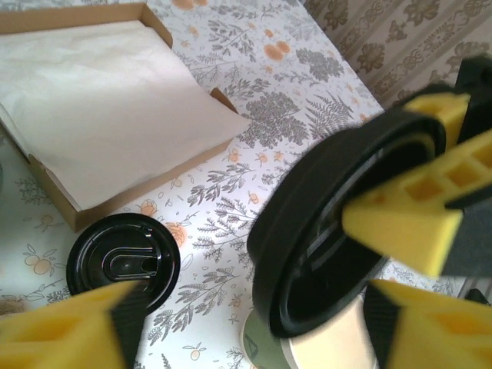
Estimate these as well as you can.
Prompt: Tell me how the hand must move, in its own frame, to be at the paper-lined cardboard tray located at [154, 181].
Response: 94 mm left, 51 mm down, 192 mm forward

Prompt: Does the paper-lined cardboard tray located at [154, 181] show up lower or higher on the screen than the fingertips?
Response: higher

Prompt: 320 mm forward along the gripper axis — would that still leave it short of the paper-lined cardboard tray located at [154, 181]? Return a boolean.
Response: false

